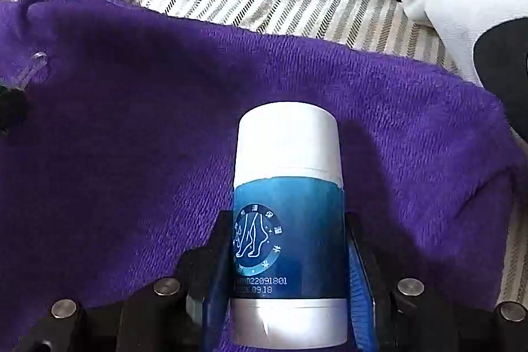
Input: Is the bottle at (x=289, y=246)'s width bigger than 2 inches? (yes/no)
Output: no
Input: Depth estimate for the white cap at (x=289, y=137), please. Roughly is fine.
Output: 4 inches
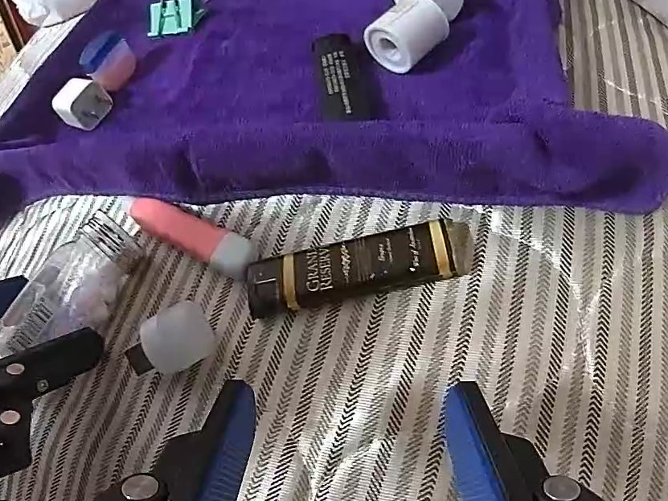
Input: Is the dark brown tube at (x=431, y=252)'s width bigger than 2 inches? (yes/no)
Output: no
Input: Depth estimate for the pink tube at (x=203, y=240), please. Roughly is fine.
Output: 8 inches
